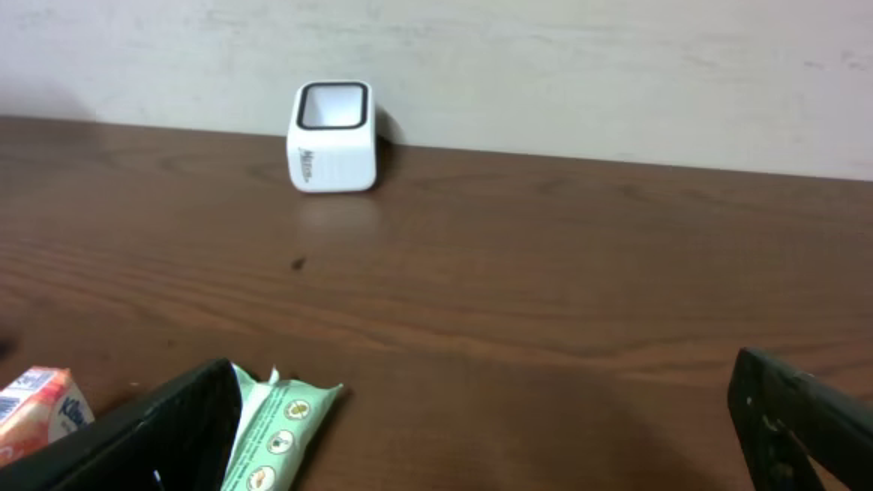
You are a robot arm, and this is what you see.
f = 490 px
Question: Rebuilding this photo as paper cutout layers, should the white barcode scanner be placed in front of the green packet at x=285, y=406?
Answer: no

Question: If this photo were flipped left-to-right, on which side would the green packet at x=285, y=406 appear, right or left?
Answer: right

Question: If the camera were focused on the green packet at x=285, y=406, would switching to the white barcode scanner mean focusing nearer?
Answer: no

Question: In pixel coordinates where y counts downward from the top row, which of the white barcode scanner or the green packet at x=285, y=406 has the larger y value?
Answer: the green packet

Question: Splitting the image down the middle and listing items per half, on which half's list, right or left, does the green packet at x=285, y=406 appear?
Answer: left

